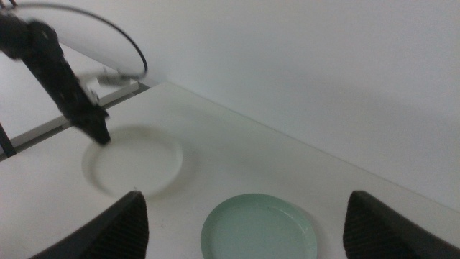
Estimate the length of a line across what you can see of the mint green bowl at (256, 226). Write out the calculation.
Actual span ≈ 18.3 cm
Opposite edges: (203, 226), (311, 226)
Span in pixels = 311 - 203 = 108 px
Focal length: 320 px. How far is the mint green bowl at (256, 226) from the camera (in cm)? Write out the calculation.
Depth = focal length · actual span / span in pixels = 320 · 18.3 / 108 = 54.2 cm
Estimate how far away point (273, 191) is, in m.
0.639
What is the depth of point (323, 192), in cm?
64.1
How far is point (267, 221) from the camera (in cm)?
57.2
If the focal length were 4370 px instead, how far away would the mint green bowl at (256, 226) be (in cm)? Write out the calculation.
Depth = focal length · actual span / span in pixels = 4370 · 18.3 / 108 = 740.5 cm
